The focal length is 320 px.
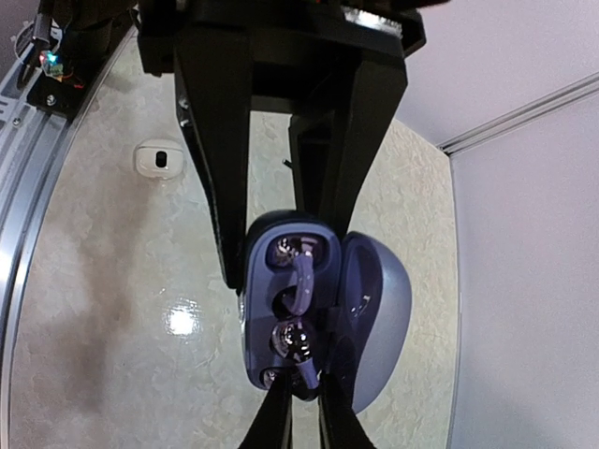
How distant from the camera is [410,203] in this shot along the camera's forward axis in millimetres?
574

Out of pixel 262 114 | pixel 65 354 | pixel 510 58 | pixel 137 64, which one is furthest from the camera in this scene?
pixel 510 58

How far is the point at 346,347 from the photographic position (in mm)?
85

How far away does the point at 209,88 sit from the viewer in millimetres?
77

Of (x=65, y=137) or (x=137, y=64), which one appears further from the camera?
(x=137, y=64)

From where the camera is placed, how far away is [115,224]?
293 millimetres

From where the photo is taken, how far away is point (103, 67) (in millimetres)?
309

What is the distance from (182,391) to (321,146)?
0.293 m

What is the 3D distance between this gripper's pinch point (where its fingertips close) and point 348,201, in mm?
62

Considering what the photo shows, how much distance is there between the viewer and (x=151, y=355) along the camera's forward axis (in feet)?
0.922

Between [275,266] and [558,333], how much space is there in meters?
0.607

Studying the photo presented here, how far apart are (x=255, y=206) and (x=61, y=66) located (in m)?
0.289

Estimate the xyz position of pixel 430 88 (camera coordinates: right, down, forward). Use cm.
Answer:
(27.0, -28.0, 58.6)

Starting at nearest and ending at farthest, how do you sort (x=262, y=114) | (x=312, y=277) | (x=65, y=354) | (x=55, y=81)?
1. (x=312, y=277)
2. (x=65, y=354)
3. (x=55, y=81)
4. (x=262, y=114)

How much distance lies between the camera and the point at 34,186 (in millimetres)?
248

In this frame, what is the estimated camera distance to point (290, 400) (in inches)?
3.19

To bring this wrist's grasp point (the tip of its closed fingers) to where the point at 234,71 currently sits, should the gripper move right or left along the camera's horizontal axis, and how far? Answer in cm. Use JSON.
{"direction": "left", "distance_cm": 1.9}

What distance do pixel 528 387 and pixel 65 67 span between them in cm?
84.8

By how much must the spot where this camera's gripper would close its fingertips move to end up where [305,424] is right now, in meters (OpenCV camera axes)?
(0.004, 0.204, 0.259)

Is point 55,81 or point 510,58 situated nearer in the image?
point 55,81

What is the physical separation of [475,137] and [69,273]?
82.5 cm

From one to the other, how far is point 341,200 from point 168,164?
27.3 centimetres

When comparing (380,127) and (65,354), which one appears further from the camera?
(65,354)

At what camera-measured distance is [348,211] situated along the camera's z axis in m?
0.103

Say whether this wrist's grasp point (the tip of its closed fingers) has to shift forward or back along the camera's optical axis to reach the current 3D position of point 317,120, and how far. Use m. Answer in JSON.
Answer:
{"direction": "forward", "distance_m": 0.022}

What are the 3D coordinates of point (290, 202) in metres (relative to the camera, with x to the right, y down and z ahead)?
(-0.014, -0.027, 0.425)

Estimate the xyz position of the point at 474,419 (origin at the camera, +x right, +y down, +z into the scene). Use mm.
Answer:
(353, 399, 497)
